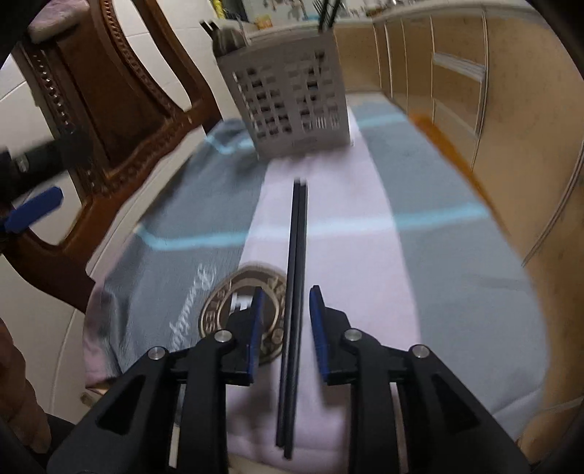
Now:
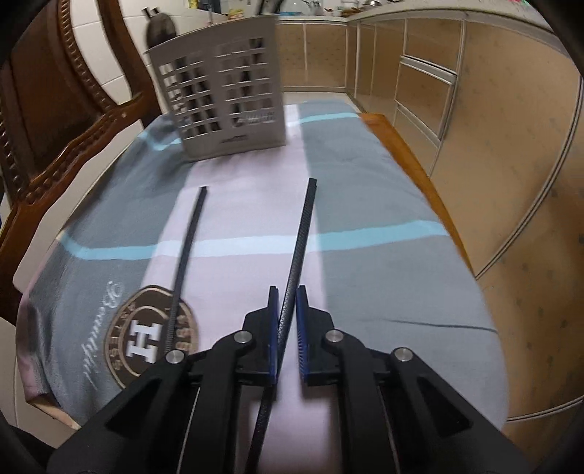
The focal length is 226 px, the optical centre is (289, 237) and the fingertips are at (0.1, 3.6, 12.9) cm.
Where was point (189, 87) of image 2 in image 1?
[261, 94]
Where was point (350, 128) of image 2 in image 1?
[403, 128]
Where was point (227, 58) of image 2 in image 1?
[295, 68]
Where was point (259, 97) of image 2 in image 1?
[326, 103]
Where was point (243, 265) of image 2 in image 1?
[335, 245]
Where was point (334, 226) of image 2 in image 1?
[405, 210]
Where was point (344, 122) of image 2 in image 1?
[397, 124]
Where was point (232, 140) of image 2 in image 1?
[303, 141]
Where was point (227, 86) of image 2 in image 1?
[296, 93]
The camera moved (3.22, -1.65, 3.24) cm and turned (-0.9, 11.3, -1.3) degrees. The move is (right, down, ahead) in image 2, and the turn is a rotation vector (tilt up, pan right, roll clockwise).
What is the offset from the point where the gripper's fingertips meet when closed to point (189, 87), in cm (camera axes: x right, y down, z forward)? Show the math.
In image 1: (261, 94)
Lens distortion: too large to triangulate
Estimated depth: about 18.1 cm
Right of the camera: about -10.5 cm
Down from the camera: about -15.7 cm
Offset = (right, down, depth) - fingertips = (-10.5, -15.7, 18.1) - (0.1, 3.6, 12.9) = (-10.6, -19.3, 5.2) cm
Would the fingertips close on that exact spot? no
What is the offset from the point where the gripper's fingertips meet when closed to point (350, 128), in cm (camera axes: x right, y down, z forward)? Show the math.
In image 1: (403, 128)
Lens distortion: too large to triangulate
Estimated depth: about 24.6 cm
Right of the camera: about 7.4 cm
Down from the camera: about -13.4 cm
Offset = (right, down, depth) - fingertips = (7.4, -13.4, 24.6) - (0.1, 3.6, 12.9) = (7.3, -17.0, 11.7) cm
Would the fingertips close on that exact spot? no
